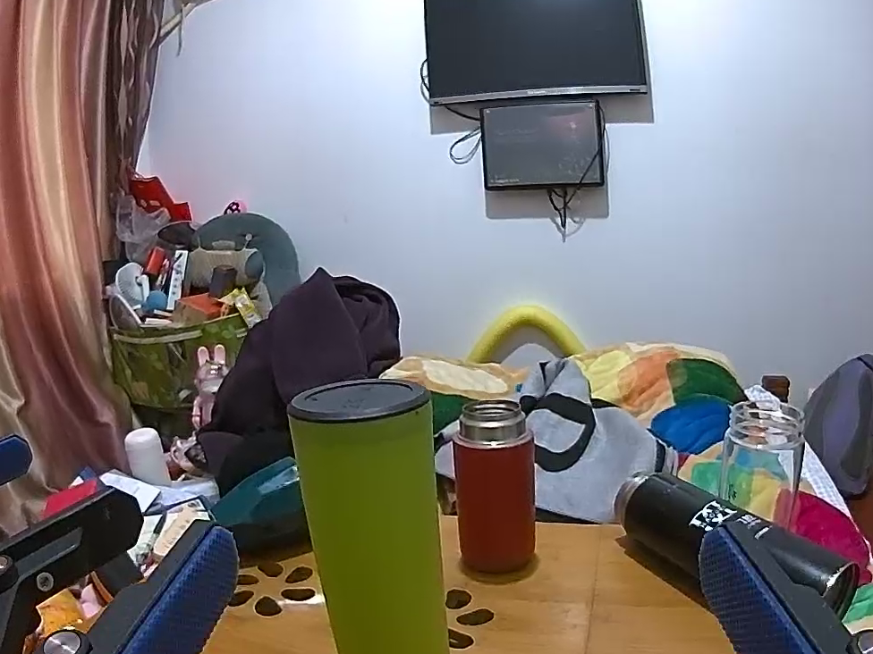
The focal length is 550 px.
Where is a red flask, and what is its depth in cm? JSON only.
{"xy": [495, 487], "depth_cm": 39.3}
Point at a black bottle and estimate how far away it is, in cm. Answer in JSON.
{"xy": [679, 513], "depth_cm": 37.5}
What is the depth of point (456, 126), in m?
1.803
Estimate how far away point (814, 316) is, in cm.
168.0
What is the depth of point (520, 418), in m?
0.399
